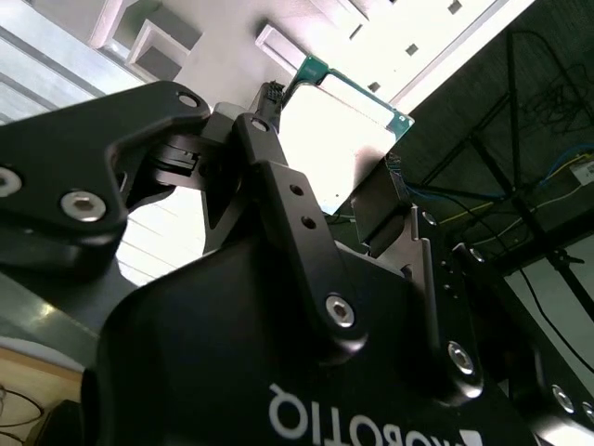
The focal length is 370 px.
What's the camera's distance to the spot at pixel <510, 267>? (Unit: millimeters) around 1216 mm
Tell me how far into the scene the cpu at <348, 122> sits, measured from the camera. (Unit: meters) around 0.142 m
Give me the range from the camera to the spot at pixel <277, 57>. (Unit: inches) around 11.1 in
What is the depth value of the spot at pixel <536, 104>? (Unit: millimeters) around 1162 mm
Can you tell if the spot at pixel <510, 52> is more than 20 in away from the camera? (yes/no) yes
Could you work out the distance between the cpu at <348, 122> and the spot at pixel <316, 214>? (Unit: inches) around 2.6 in
